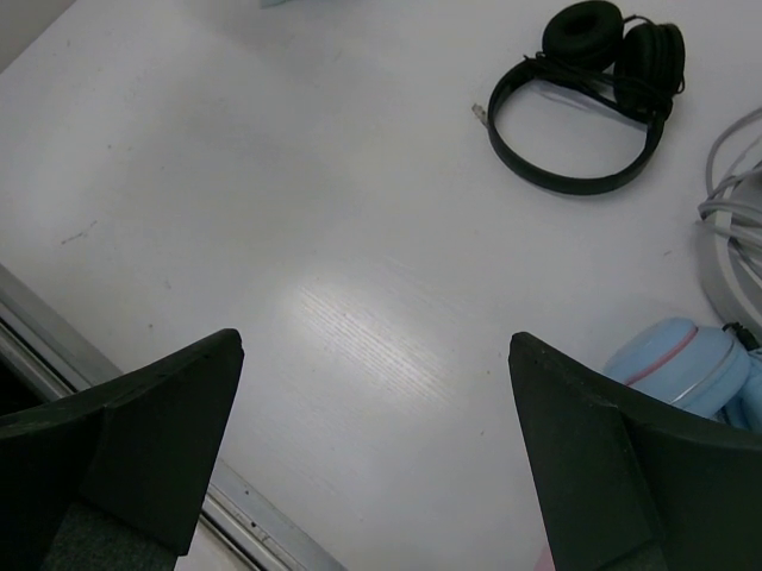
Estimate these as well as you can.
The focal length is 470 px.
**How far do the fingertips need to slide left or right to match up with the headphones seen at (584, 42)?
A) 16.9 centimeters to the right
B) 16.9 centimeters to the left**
A

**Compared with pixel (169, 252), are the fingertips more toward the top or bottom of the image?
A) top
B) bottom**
B

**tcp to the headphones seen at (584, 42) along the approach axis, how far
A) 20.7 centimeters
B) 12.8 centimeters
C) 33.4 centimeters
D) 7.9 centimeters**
C

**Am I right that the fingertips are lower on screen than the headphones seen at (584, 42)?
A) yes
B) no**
A

